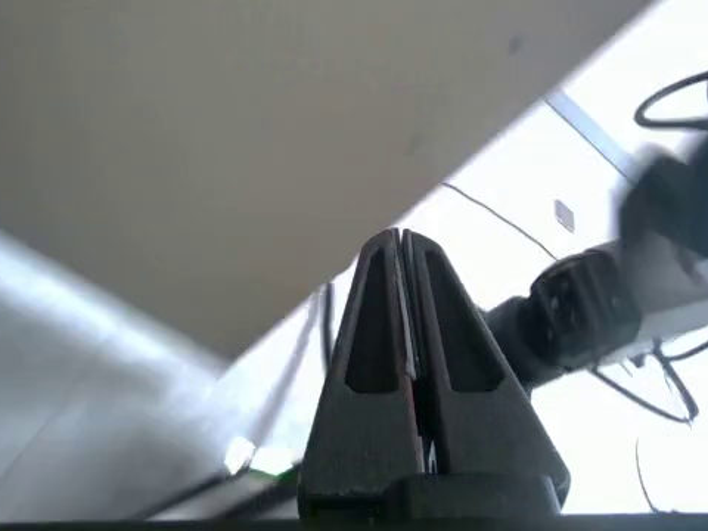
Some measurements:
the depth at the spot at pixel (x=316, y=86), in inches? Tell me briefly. About 13.6 inches from the camera.
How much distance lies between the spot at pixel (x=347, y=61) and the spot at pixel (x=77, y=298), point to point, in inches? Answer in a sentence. That's roughly 22.7 inches.
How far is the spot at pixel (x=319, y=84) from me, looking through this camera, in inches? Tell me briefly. Roughly 13.6 inches from the viewpoint.
